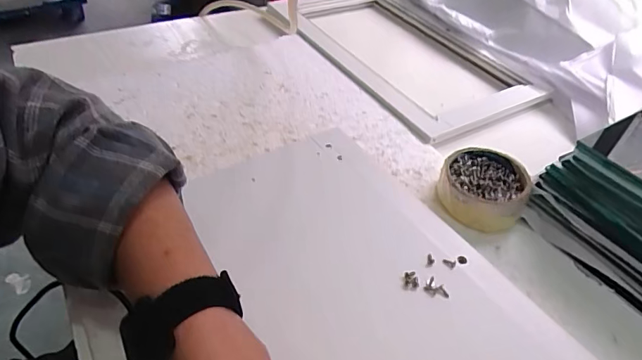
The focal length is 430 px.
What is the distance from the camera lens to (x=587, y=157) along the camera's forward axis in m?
0.393

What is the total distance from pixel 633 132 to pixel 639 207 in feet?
3.038

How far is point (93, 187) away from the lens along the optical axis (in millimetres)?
260

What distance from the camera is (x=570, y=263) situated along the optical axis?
405 millimetres

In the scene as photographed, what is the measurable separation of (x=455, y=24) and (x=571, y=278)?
0.486m

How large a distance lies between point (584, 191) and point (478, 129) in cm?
19.0

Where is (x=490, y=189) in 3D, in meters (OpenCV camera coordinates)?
(0.169, 0.009, 0.433)

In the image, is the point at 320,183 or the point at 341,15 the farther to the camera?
the point at 341,15

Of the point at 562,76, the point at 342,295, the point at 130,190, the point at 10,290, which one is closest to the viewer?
the point at 130,190

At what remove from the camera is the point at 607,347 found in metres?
0.348

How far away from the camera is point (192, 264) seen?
26.2 cm

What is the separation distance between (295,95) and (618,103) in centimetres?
43.6

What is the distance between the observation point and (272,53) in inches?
26.76

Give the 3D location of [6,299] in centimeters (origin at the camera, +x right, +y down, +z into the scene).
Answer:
(-91.8, 35.0, 126.9)

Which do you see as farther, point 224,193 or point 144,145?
point 224,193

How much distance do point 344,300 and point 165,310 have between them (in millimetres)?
225

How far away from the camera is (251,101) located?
576 mm

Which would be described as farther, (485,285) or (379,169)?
(379,169)

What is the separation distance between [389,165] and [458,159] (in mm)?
75

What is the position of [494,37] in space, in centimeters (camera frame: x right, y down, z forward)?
(29.1, -23.9, 72.9)

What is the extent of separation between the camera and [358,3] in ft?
2.711

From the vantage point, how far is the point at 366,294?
431 mm

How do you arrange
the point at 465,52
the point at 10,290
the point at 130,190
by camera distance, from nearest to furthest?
1. the point at 130,190
2. the point at 465,52
3. the point at 10,290
